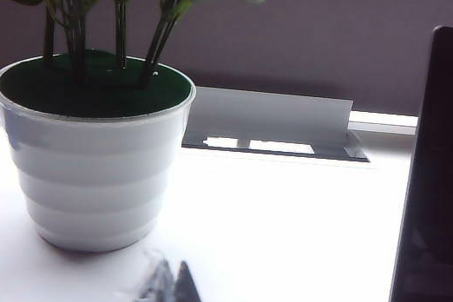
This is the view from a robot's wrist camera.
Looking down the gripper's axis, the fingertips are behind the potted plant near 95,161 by 16.6 centimetres.
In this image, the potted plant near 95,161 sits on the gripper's left.
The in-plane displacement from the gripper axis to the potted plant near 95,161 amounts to 7.5 centimetres left and 8.4 centimetres down.
